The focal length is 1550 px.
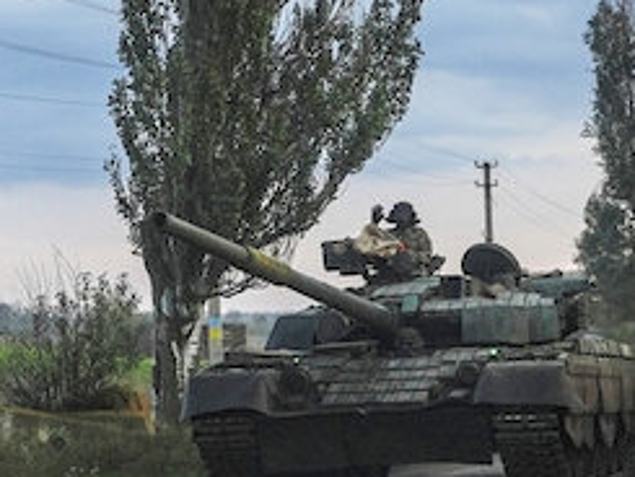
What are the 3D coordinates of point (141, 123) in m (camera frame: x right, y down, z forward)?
(-2.25, -1.48, 19.94)

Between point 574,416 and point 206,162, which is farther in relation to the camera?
point 206,162

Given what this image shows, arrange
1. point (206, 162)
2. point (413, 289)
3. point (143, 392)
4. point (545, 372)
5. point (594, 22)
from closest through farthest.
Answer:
point (545, 372) → point (413, 289) → point (206, 162) → point (143, 392) → point (594, 22)

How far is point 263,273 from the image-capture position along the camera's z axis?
1505 centimetres

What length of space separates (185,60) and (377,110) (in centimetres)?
267

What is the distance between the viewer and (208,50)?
19737 millimetres

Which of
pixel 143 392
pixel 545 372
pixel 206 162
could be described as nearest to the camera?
pixel 545 372

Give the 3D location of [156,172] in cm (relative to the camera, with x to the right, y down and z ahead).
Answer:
(-206, -85, 2003)

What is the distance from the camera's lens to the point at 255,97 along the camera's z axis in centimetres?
1987

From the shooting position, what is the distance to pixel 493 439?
46.6 ft

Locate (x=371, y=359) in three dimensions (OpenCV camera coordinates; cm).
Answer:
(53, 117, 1508)

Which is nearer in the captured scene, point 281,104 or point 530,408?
point 530,408

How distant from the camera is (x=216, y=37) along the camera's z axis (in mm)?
19653

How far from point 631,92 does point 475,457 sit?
30.4m

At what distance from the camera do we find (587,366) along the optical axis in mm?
15047

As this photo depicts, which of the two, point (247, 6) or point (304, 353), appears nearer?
point (304, 353)

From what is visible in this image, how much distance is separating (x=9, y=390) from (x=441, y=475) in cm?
717

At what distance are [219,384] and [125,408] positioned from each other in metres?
7.83

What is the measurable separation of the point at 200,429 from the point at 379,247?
3.70 meters

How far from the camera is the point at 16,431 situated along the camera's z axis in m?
20.7

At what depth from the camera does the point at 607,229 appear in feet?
147

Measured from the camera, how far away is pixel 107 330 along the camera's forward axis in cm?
2177

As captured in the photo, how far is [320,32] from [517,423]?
824 cm
